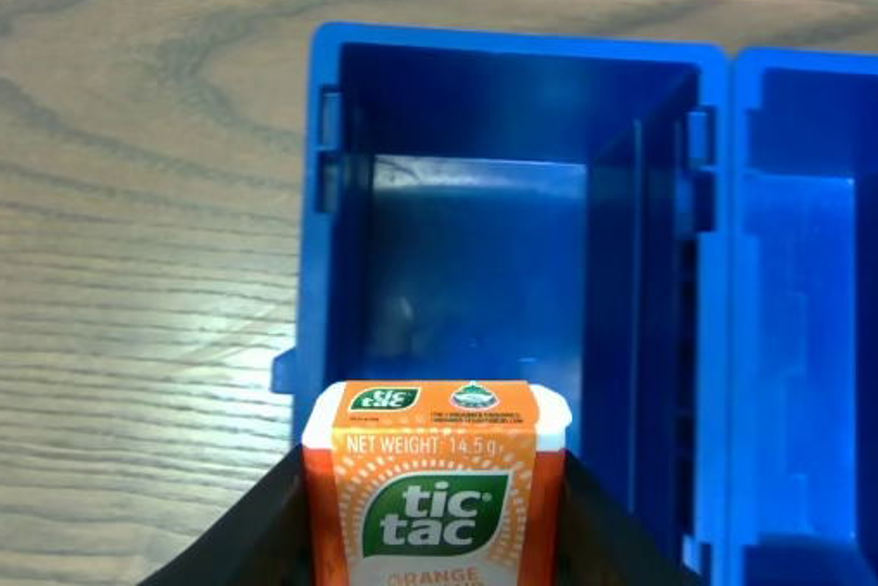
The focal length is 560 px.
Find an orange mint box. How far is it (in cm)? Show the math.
Pixel: (431, 453)
Opposite edges: (308, 483), (560, 483)
Apparent span = 560 − 308 = 252 px
Physical span ≈ 3.5 cm
Distance = focal length × physical span ÷ apparent span = 560 × 3.5 ÷ 252 = 7.8 cm
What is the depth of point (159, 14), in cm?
21.1
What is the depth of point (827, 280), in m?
0.202
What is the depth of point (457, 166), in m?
0.203
